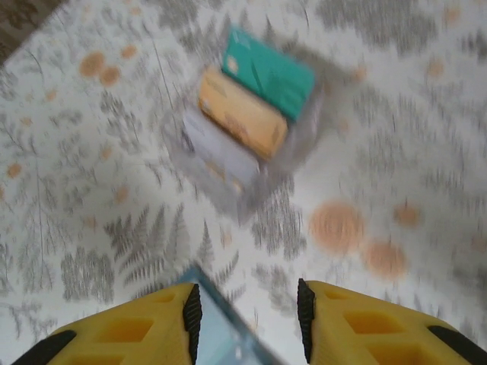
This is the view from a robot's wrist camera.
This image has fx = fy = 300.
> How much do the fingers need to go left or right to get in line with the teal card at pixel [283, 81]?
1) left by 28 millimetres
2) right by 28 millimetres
2
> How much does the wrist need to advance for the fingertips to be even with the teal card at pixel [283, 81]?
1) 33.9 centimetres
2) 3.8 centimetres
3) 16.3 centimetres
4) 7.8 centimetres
3
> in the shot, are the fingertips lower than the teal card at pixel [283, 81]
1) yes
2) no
1
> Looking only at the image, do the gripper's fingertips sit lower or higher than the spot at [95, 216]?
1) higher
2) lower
2
